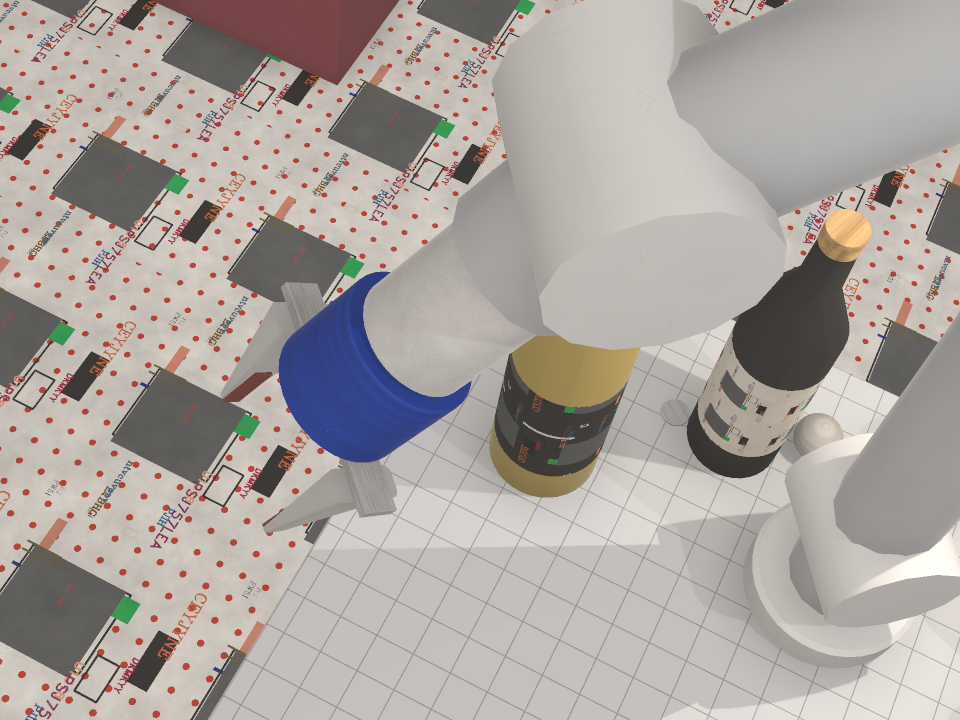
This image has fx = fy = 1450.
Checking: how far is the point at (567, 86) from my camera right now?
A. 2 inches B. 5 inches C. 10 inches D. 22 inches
D
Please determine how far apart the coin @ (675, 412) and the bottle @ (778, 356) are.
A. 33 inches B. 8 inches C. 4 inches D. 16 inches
B
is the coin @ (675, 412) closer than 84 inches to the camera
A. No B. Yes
B
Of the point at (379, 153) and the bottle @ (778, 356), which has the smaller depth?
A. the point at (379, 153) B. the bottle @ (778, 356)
B
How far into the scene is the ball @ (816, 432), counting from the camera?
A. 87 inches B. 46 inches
B
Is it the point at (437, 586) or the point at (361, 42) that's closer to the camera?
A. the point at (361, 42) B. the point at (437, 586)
B
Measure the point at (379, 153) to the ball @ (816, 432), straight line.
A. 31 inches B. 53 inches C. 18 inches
B
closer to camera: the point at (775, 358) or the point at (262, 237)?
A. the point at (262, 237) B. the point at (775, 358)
B
